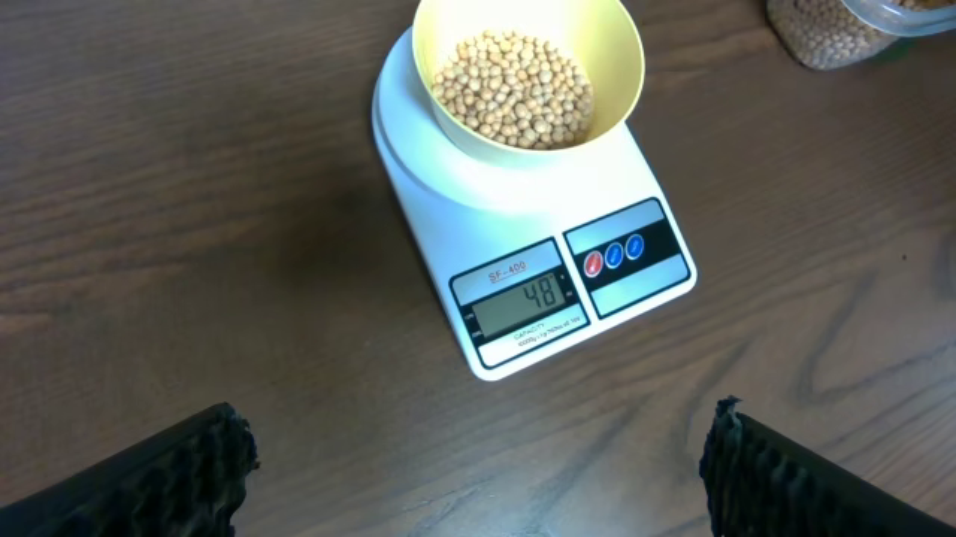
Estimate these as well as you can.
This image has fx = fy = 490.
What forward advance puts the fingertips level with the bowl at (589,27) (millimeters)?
About 235mm, forward only.
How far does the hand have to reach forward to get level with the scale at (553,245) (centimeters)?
It's 18.7cm.
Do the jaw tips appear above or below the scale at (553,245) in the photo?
The jaw tips appear below the scale at (553,245) in the photo.
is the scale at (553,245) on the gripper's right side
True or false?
true
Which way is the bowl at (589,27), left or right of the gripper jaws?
It's right for the bowl at (589,27).
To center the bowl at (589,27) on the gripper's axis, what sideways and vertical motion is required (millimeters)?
The in-plane displacement from the gripper axis to the bowl at (589,27) amounts to 61mm to the right and 75mm up.
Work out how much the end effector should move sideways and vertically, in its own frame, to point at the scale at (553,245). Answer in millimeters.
The gripper should go 41mm to the right and 39mm down.
